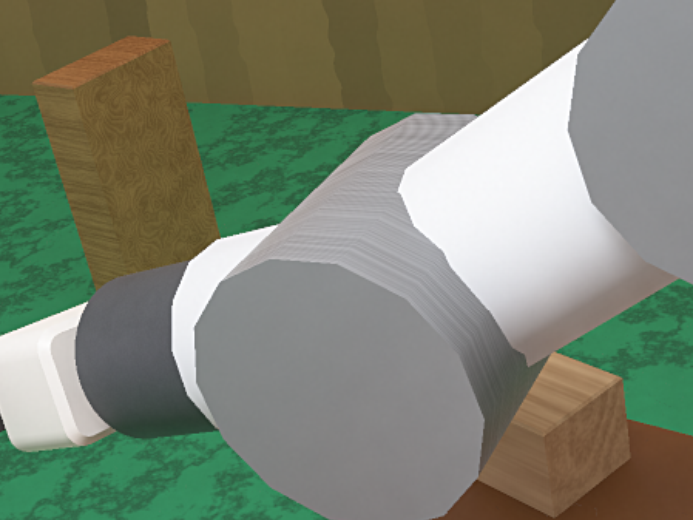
- What's the distance from my viewpoint to the block @ x=562, y=437?
- Roughly 21.7 inches.
- At what distance from the camera does the point at x=507, y=249 appear?
- Roughly 14.3 inches.
- Determine whether the point at x=638, y=384 or the point at x=246, y=429 is closer to the camera.
- The point at x=246, y=429.
